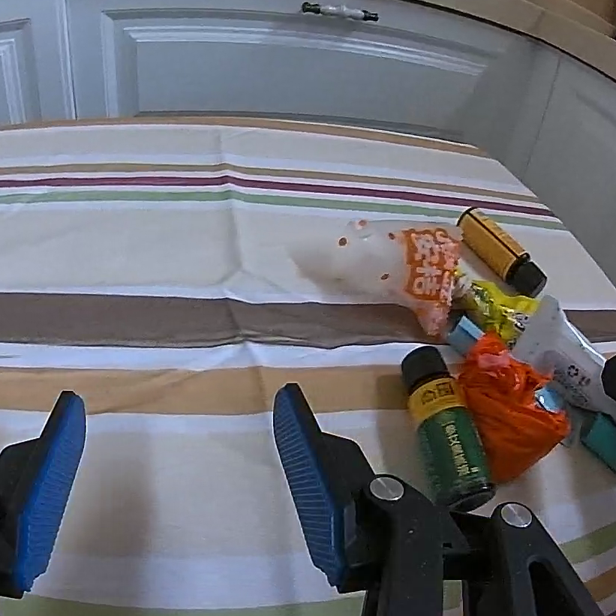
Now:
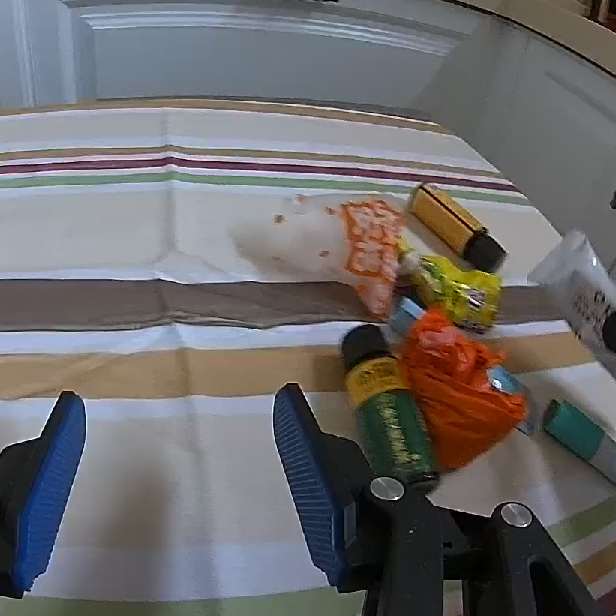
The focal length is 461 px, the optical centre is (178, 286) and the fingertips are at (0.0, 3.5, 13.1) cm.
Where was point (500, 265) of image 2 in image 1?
[540, 290]
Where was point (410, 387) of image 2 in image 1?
[467, 405]
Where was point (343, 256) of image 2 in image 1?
[403, 280]
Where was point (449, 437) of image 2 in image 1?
[502, 452]
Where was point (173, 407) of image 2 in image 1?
[248, 423]
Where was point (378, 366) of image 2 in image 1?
[439, 386]
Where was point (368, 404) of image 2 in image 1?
[430, 421]
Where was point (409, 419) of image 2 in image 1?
[467, 434]
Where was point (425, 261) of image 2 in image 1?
[475, 286]
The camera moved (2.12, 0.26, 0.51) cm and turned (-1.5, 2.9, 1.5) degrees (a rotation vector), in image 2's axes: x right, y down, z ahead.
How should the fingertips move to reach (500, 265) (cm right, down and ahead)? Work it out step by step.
Same point in image 1: (540, 290)
Lens distortion: too large to triangulate
Depth ≈ 23.0 cm
Right of the camera ≈ 19.6 cm
Down from the camera ≈ -1.3 cm
From the fingertips = (right, down, depth) - fingertips = (19.6, -1.3, 23.0) - (0.0, 3.5, 13.1) = (19.6, -4.8, 9.9) cm
If I closed now, would that point be between the fingertips? no
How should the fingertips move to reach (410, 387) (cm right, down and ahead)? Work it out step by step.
Same point in image 1: (467, 405)
Lens distortion: too large to triangulate
Depth ≈ 14.9 cm
Right of the camera ≈ 8.4 cm
Down from the camera ≈ 3.7 cm
From the fingertips = (right, down, depth) - fingertips = (8.4, 3.7, 14.9) - (0.0, 3.5, 13.1) = (8.4, 0.2, 1.8) cm
If I closed now, would that point be between the fingertips? no
